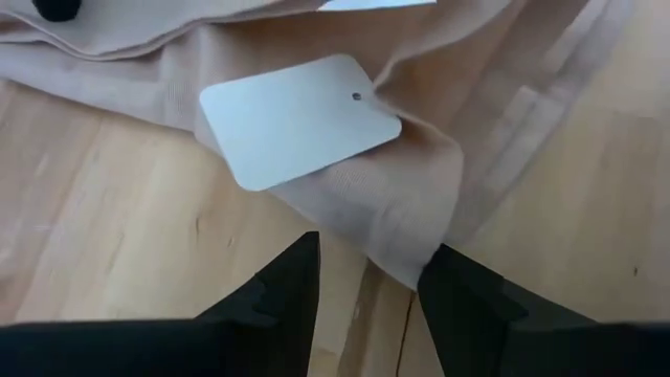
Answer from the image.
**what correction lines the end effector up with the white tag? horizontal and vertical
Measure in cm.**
2.1 to the left; 4.0 up

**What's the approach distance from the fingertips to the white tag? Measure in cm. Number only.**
0.5

